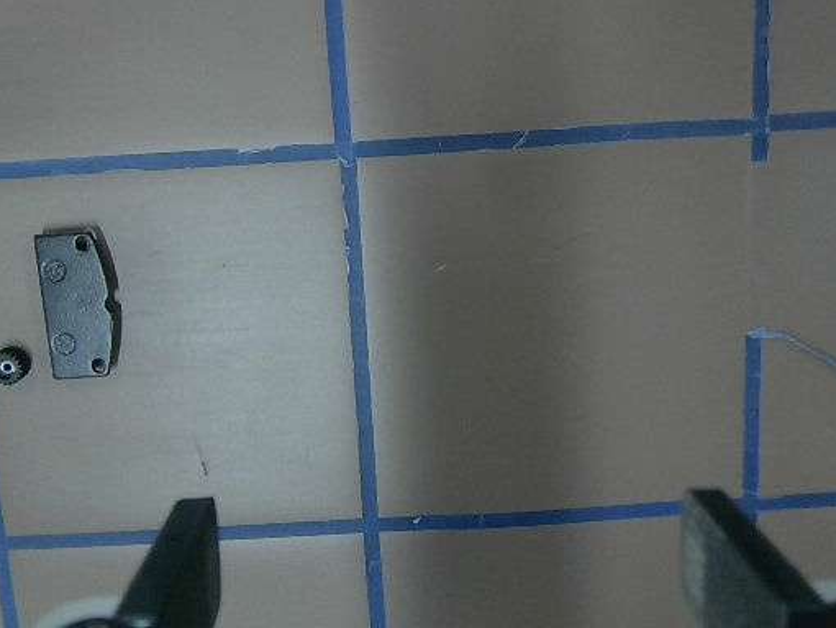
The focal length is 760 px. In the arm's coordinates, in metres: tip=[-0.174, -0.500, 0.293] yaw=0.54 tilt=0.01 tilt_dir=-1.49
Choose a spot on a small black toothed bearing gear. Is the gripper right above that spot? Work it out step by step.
Small black toothed bearing gear: pixel (10, 364)
Where the gripper would land: (410, 273)
Offset right in the picture ≈ -0.244 m
Offset up in the picture ≈ -0.052 m
Picture right, in the arm's axes = (cos(yaw), sin(yaw)) = (cos(0.54), sin(0.54)) = (0.858, 0.514)
Picture up, in the arm's axes = (-sin(yaw), cos(yaw)) = (-0.514, 0.858)
Move = offset right · picture right + offset up · picture up = -0.244 · (0.858, 0.514) + (-0.052) · (-0.514, 0.858) = (-0.183, -0.170) m
Target = tip + move = (-0.174, -0.500) + (-0.183, -0.170) = (-0.357, -0.670) m
Distance to move = √((-0.183)² + (-0.170)²) = 0.250 m
Lined up (within 0.02 m)? 0.250 ≥ 0.02, so no
